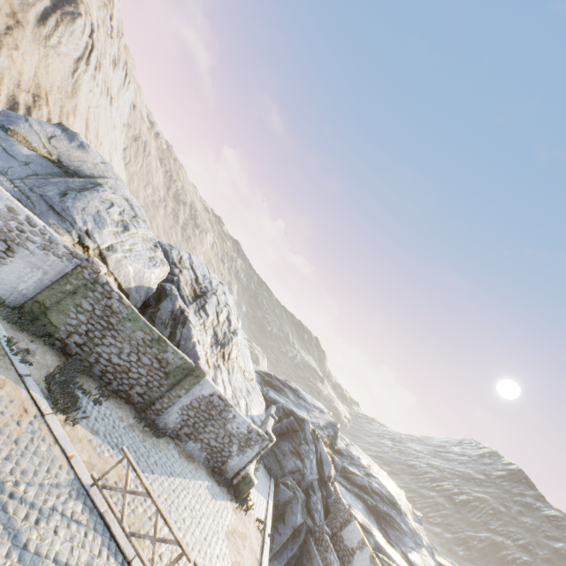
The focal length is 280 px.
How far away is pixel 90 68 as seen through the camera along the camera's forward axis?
31.4 m

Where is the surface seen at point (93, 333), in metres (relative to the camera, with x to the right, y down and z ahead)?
(-7.55, 2.02, 11.26)

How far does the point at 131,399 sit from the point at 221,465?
602 centimetres

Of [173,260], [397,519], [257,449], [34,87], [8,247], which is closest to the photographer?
[8,247]

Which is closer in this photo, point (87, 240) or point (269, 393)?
point (87, 240)

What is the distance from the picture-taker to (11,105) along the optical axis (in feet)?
70.9

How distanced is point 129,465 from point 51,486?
170 cm

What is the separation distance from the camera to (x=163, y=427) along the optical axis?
13047 millimetres

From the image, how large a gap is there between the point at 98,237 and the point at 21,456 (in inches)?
326

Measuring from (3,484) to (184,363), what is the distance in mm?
6944

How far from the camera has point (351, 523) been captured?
787 inches

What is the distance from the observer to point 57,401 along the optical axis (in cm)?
901

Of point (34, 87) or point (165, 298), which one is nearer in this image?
point (165, 298)

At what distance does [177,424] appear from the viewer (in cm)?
1328

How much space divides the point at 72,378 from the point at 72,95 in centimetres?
3264

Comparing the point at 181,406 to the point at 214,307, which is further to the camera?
the point at 214,307

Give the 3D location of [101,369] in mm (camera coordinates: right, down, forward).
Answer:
(-7450, 3535, 11602)

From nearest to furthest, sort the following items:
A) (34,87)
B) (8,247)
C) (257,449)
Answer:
(8,247) < (257,449) < (34,87)

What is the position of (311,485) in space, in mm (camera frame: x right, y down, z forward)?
(2253, 15843, 22188)

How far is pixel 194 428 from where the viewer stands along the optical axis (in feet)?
44.7

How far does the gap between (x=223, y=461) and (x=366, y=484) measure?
22280mm

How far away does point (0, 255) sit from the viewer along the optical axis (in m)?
9.49

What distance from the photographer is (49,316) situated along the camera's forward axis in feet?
34.7
